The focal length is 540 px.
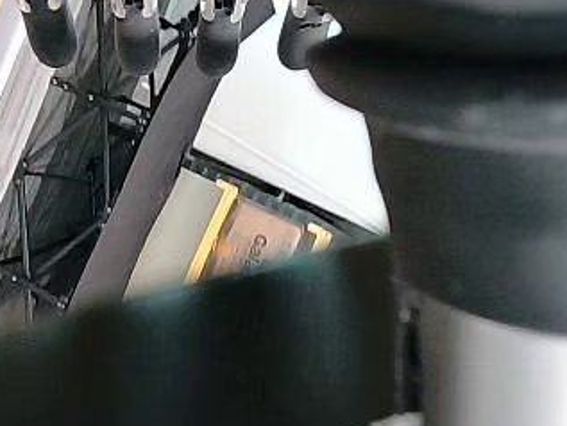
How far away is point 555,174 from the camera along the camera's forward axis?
57 mm

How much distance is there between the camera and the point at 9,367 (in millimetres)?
84

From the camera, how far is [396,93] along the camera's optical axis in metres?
0.060

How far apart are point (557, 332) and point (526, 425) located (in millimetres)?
12

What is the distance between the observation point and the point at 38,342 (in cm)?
8.8

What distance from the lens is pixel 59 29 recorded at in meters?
0.157

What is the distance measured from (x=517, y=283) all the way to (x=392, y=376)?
51mm

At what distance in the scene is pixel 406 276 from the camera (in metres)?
0.075

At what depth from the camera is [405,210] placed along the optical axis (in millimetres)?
69

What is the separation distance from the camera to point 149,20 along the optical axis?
0.166m

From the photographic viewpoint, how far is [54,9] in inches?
5.87

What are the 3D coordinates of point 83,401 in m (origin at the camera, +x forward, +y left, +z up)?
(0.087, 0.032, -0.030)

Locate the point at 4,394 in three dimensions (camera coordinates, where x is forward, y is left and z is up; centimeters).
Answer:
(8.2, 4.3, -2.8)

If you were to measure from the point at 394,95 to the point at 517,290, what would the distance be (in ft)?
0.079

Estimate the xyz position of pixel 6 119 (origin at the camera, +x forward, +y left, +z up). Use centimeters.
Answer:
(50.3, 27.8, 9.3)
